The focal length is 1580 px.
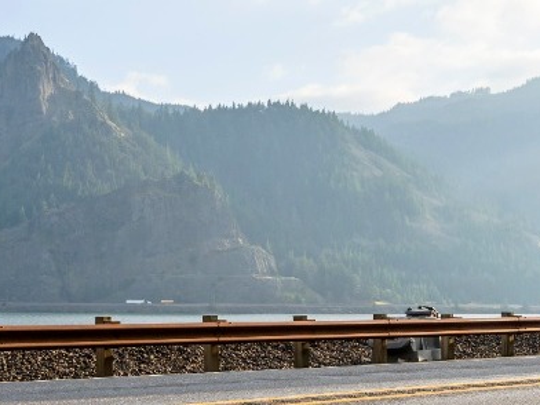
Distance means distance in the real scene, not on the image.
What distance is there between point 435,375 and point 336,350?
10710mm

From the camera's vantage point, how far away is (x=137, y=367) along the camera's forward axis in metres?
21.1

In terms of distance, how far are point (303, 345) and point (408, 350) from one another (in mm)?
2659

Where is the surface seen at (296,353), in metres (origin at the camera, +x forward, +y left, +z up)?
(19.57, -0.34, -1.87)

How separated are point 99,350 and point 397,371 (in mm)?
3495

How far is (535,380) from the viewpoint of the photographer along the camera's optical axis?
1351 cm

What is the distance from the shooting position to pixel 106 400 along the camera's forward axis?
471 inches

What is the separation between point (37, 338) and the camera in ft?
54.2

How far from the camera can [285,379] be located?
14484 millimetres

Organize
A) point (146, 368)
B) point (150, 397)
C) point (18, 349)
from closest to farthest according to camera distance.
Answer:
point (150, 397), point (18, 349), point (146, 368)

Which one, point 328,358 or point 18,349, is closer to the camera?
point 18,349

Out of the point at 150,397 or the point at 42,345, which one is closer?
the point at 150,397

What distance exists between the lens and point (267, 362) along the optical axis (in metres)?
23.5

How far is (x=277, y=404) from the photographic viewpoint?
35.8 feet

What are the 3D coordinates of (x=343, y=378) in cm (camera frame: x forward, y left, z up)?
(1435, -67, -160)

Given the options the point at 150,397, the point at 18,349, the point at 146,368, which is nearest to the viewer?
the point at 150,397

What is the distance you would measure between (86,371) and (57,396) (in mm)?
8403

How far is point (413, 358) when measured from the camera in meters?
21.8

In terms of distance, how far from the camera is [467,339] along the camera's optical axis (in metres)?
27.8

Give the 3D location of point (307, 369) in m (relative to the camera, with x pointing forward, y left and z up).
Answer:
(16.54, -0.40, -1.75)

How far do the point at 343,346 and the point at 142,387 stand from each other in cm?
1252

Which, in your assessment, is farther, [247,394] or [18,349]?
[18,349]

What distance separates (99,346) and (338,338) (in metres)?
4.34
